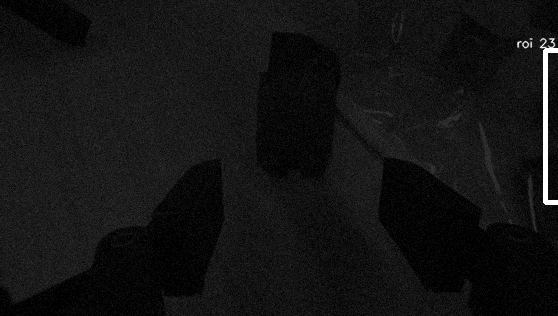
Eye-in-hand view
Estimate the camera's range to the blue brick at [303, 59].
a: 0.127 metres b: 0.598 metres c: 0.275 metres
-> a
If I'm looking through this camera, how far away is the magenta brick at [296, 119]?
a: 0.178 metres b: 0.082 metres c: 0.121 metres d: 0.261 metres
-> c
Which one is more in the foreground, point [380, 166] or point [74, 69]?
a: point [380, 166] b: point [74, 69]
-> a
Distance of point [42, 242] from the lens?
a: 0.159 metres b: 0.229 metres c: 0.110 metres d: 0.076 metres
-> c
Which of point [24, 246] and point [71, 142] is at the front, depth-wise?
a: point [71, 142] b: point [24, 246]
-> b
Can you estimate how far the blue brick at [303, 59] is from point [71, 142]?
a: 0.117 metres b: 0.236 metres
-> a
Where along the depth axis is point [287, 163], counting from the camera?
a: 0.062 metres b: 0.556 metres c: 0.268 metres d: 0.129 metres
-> d
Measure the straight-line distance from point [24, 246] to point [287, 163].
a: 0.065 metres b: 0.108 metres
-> b
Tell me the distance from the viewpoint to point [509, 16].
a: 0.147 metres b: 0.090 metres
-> a
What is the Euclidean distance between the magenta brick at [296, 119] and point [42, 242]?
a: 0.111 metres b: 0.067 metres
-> a
